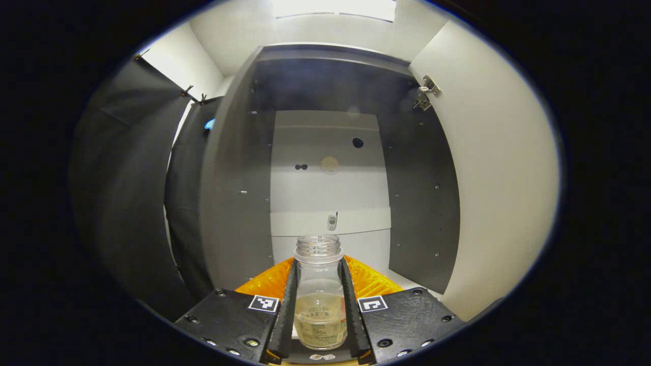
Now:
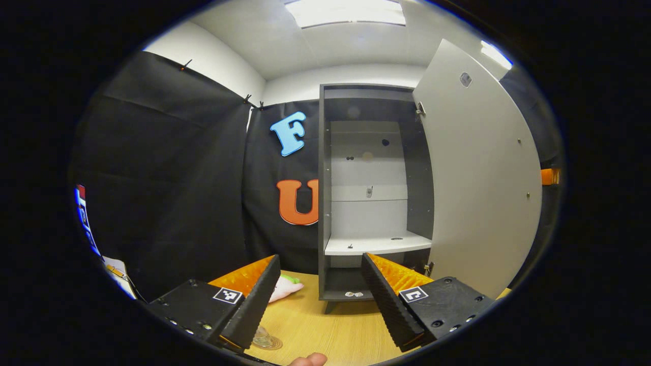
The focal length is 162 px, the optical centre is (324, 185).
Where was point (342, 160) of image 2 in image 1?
[288, 170]
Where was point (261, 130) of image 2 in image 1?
[194, 129]
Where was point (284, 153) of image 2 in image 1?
hidden
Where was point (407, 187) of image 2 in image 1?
[390, 211]
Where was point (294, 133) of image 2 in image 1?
hidden
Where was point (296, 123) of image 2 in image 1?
hidden
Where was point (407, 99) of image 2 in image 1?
[402, 73]
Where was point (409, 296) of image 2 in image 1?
on the gripper
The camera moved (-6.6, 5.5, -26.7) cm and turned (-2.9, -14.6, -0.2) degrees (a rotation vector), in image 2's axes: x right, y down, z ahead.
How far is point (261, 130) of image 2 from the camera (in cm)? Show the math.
Same point in image 1: (194, 129)
Lens distortion: too large to triangulate
Depth by eye ≈ 100.9 cm
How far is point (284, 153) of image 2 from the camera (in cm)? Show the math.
Same point in image 1: hidden, so can't triangulate
Depth by eye ≈ 97.4 cm
